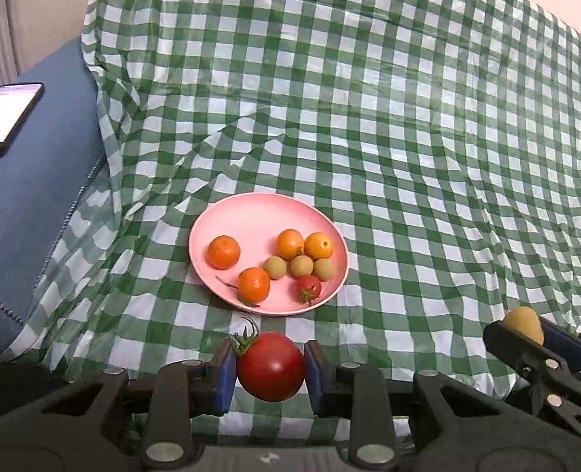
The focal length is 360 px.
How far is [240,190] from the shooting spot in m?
0.533

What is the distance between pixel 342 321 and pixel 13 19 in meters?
1.129

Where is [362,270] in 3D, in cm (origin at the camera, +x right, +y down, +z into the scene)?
(9.5, 4.5, 46.4)

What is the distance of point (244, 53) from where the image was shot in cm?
63.4

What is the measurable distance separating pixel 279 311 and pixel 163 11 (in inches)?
23.19

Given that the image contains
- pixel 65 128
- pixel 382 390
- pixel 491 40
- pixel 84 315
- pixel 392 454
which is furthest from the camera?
pixel 491 40

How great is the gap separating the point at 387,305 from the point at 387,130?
407 millimetres

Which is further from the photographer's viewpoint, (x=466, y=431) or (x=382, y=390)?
(x=382, y=390)

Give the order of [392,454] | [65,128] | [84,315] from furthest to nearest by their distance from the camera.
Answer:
[65,128] → [84,315] → [392,454]

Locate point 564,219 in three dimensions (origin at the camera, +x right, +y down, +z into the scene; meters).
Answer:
(0.632, -0.050, 0.644)

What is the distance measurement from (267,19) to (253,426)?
68.3 cm

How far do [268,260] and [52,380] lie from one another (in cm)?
27.6

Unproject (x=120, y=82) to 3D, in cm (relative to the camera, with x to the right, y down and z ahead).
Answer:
(-27.7, -25.9, 50.5)

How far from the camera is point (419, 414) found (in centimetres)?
8.2

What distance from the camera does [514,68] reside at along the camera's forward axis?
67.9 centimetres

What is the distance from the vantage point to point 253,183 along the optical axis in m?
0.549

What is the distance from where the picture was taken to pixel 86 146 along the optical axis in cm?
41.7

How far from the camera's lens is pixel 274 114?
67.6 cm

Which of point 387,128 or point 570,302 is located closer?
point 570,302

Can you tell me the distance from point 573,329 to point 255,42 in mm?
762

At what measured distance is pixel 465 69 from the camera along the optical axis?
68.4cm

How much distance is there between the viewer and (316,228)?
1.593 ft

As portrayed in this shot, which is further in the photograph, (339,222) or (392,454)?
(339,222)
